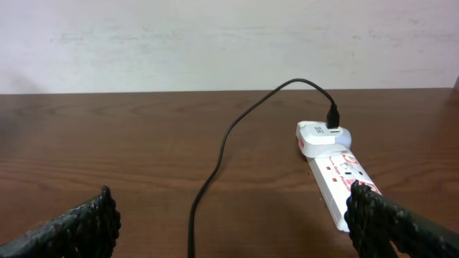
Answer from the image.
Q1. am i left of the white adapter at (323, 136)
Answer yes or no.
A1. yes

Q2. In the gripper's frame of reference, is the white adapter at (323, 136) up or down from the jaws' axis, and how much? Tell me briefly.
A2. It's 75 millimeters down.

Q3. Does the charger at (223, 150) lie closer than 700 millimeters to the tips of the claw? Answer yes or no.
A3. yes

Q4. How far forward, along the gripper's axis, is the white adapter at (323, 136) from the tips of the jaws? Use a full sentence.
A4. The white adapter at (323, 136) lies ahead of the gripper tips, along the gripper axis, by 220 millimeters.

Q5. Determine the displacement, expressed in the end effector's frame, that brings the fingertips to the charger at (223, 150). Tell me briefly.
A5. You'd move 9 millimeters left, 127 millimeters down and 271 millimeters forward.

